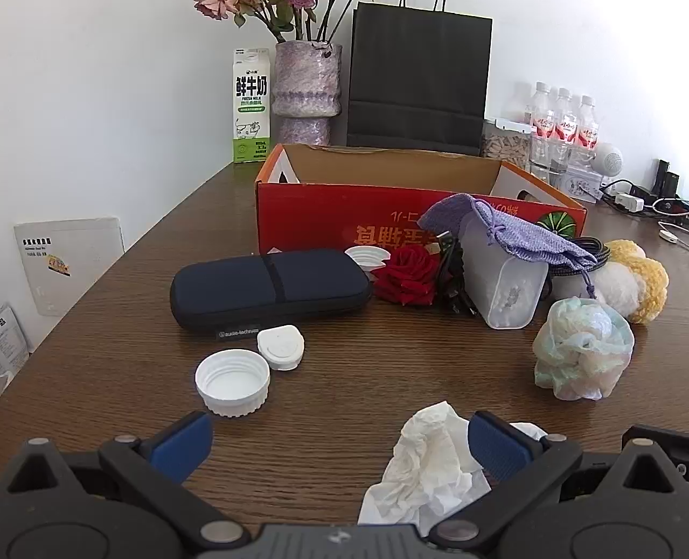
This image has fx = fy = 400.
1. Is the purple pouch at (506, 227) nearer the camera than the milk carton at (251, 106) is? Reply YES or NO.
YES.
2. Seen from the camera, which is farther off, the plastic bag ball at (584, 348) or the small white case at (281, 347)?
The small white case.
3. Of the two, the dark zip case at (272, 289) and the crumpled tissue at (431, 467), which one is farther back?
The dark zip case.
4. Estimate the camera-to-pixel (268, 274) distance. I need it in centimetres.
About 27.8 centimetres.
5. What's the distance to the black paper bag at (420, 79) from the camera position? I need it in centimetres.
About 67.9 centimetres.
